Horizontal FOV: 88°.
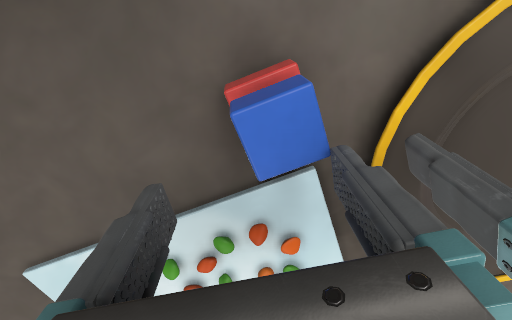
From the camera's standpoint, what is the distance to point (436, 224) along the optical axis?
0.080 meters

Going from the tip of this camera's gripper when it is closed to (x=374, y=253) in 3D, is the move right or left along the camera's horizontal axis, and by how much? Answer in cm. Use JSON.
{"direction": "right", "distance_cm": 5.0}

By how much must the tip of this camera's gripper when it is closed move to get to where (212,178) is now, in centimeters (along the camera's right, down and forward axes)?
(-3.5, 0.1, 8.3)

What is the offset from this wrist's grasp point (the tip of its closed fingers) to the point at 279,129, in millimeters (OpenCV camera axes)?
(16, -31, -15)

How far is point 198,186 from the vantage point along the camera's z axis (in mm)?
238

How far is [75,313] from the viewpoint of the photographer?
0.216 ft

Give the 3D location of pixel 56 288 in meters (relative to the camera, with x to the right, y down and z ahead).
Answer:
(-0.203, 0.131, 0.269)

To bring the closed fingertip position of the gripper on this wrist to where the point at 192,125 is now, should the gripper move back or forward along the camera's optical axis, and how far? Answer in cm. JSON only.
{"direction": "forward", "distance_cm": 5.9}

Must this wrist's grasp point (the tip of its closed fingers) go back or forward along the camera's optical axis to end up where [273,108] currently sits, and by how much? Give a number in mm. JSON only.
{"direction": "back", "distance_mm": 21}

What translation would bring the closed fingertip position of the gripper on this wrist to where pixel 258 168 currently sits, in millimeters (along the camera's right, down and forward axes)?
(5, -10, -6)

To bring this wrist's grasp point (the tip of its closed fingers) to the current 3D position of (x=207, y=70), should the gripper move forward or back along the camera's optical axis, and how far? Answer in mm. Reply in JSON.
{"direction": "forward", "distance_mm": 41}

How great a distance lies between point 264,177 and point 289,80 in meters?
0.055

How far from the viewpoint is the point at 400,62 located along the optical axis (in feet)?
0.666

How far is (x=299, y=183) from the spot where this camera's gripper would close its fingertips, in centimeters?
9.4

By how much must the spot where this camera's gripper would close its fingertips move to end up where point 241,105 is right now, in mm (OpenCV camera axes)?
(-4, -43, -16)

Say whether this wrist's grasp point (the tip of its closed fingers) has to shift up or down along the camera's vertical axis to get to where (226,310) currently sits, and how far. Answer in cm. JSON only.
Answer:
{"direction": "down", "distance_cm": 1.8}

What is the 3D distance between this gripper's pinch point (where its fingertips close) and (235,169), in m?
0.082

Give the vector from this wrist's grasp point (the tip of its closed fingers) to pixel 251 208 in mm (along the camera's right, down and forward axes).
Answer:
(-1, 30, 91)

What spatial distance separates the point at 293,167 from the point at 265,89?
46 millimetres

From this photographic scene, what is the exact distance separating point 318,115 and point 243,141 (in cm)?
4.1
